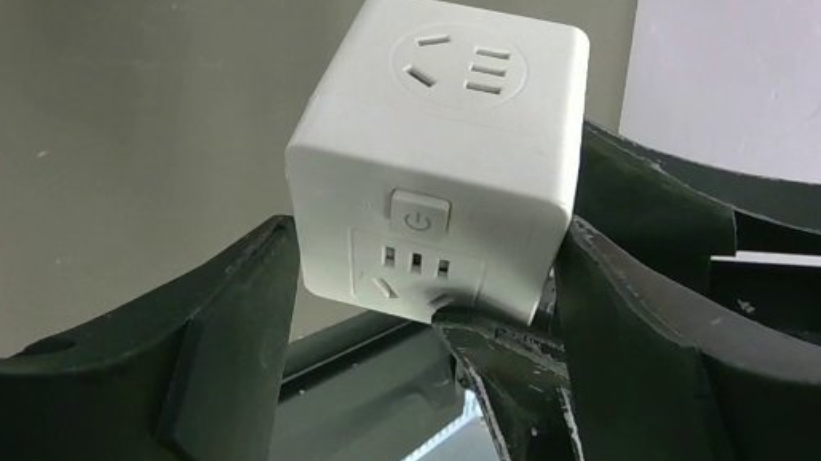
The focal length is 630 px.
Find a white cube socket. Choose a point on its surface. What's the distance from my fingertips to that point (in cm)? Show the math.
Where the fingertips would meet: at (424, 229), depth ≈ 14.9 cm
White cube socket: at (432, 155), depth ≈ 12.3 cm
Forward = object depth − fingertip depth = 12.3 − 14.9 = -2.6 cm
Right of the fingertips ≈ 0.1 cm
Down from the fingertips ≈ -1.8 cm
Distance = √(forward² + right² + down²) = √((-2.6)² + 0.1² + (-1.8)²) = 3.2 cm
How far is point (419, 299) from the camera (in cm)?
15.0
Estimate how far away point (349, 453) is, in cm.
47.7
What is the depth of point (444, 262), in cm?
13.7
